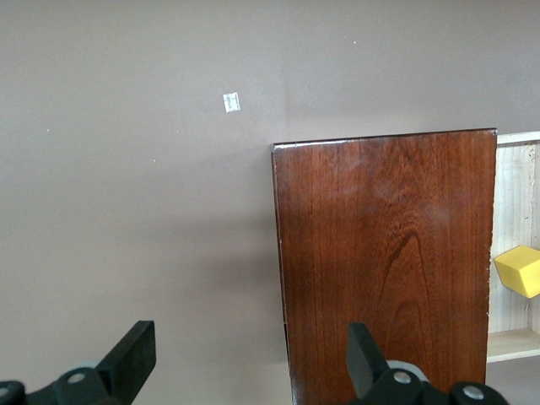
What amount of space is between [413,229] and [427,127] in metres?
0.267

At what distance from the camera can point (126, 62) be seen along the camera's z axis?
0.528m

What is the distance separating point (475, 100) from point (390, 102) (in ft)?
0.496

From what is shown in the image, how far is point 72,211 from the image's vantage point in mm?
567

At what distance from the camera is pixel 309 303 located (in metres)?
0.394

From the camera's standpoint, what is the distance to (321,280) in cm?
38.9

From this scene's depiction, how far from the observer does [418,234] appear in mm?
386

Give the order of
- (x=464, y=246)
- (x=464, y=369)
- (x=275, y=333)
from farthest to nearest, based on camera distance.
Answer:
(x=275, y=333) > (x=464, y=369) > (x=464, y=246)

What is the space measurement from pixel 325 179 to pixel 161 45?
0.368 m

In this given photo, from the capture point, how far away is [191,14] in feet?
1.706

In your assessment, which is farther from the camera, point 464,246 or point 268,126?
point 268,126

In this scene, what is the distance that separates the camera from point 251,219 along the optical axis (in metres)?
0.583

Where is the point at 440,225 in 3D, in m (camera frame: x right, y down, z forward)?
(0.200, 0.023, 0.386)

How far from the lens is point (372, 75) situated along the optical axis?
1.799 ft

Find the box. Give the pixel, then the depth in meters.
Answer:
(384, 252), 0.387 meters

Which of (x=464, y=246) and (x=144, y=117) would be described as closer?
(x=464, y=246)

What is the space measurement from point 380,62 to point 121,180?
0.482m

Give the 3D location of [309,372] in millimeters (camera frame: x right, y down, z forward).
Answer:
(46, 210, 411)
